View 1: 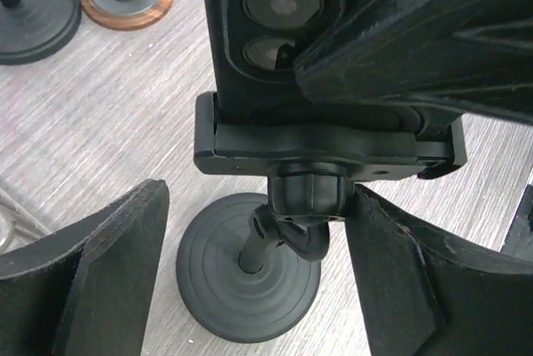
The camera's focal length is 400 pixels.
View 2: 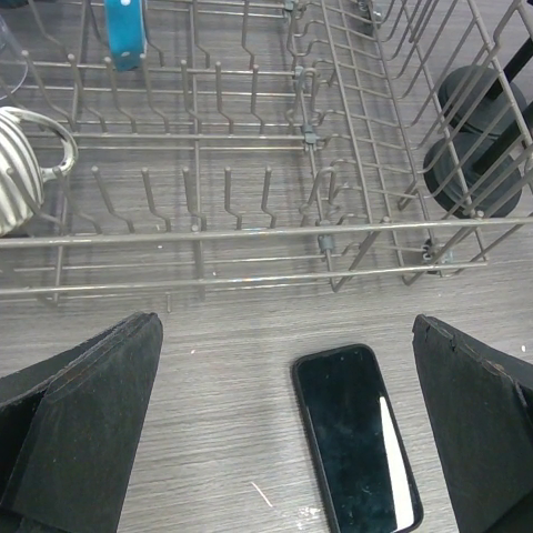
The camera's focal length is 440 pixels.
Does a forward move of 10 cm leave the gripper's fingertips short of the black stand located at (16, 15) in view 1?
Yes.
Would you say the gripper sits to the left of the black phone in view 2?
Yes.
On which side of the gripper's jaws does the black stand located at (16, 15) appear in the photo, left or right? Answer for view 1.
left
